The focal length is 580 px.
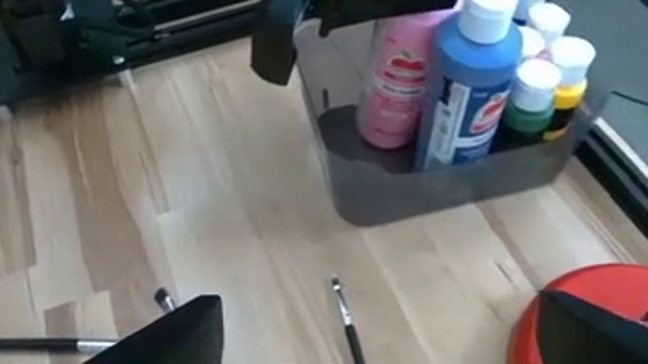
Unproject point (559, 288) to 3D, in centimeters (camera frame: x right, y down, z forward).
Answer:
(14.6, 6.6, 35.2)

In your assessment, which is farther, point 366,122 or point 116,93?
point 116,93

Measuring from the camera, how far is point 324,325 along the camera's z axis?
0.37 meters

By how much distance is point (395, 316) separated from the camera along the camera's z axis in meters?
0.37

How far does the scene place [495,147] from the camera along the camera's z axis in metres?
0.40

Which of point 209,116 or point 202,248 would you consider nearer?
point 202,248

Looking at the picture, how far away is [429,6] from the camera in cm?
33.0

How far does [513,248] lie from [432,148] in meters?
0.09

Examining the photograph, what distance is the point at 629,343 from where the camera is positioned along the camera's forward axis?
0.259 ft

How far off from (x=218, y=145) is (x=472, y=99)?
0.22 m

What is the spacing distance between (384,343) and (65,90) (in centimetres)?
36.4

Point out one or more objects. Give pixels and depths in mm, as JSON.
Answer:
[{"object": "translucent grey bin", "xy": [457, 177], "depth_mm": 396}, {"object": "tall blue bottle", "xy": [472, 81], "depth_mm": 336}]

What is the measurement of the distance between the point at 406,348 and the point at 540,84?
0.605 feet

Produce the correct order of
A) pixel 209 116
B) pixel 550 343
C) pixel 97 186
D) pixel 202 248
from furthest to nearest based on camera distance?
1. pixel 209 116
2. pixel 97 186
3. pixel 202 248
4. pixel 550 343

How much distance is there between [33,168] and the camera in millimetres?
469

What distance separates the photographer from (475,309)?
0.37 m

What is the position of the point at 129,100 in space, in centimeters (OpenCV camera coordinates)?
(-16.9, -7.0, 51.3)

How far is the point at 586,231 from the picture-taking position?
1.340 ft
